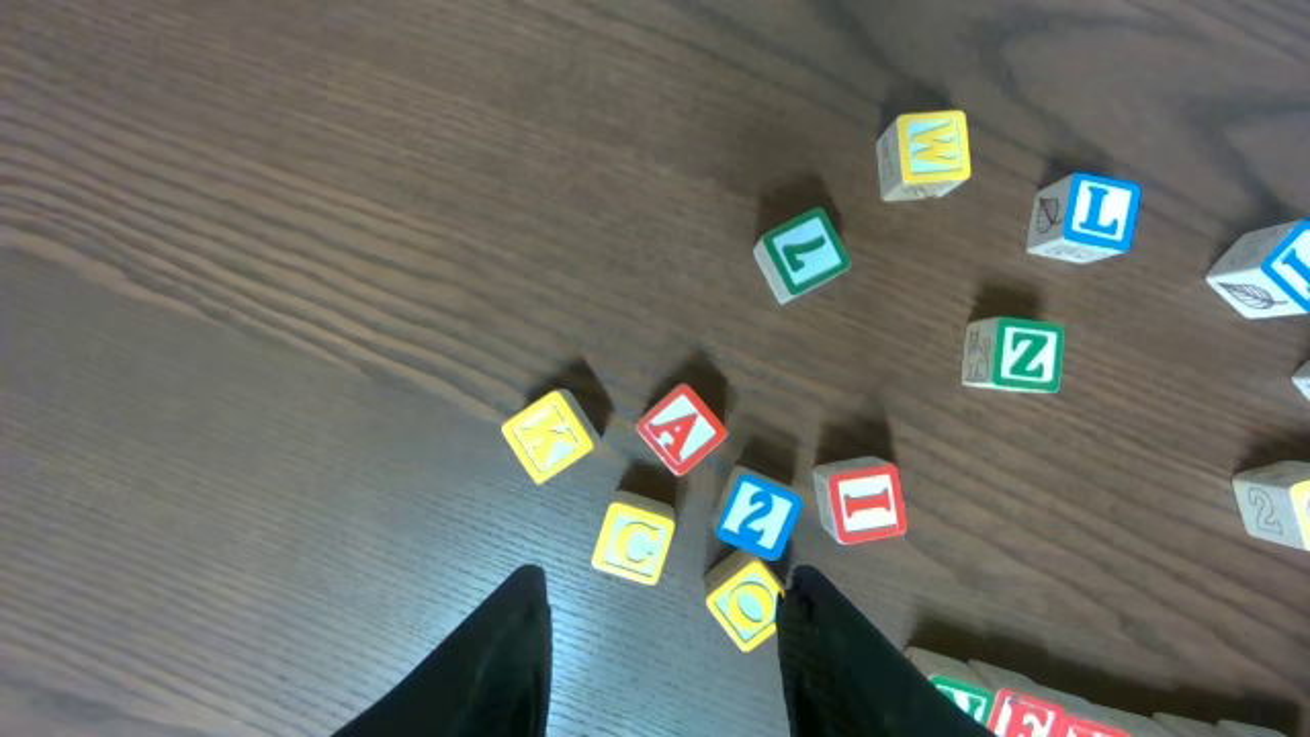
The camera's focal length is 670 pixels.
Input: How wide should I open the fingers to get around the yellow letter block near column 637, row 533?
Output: 0.029 m
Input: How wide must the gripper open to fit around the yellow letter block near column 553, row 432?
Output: 0.033 m
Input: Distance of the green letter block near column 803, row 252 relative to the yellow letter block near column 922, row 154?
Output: 0.067 m
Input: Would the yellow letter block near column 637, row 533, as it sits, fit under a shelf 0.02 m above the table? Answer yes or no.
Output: no
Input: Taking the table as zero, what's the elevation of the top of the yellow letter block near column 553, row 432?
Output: 0.031 m
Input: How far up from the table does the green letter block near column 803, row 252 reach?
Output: 0.031 m
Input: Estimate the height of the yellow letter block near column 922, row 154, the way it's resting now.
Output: 0.031 m
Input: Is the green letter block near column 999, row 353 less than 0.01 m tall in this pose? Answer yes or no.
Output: no
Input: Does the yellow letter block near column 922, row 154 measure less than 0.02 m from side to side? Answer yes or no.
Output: no
